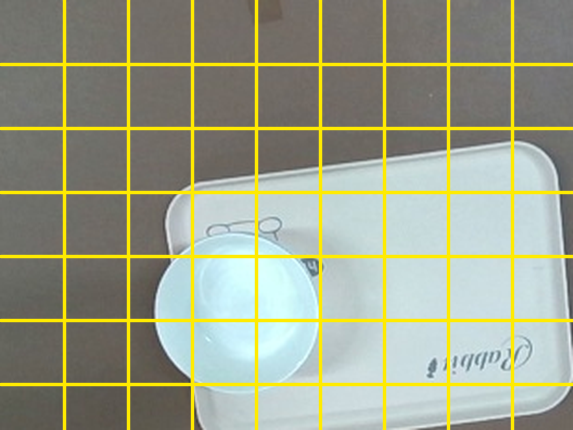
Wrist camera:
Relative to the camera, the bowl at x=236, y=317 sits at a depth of 56.3 centimeters.
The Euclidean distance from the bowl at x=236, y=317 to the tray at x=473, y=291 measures 18.9 centimeters.
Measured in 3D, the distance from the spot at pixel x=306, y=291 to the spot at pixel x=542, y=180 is 20.3 centimeters.
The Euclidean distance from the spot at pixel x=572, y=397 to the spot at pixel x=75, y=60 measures 47.9 centimeters.
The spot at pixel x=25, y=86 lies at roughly 57.4 centimeters from the camera.
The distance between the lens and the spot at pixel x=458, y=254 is 56.1 centimeters.
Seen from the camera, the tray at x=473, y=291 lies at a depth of 56.4 centimeters.
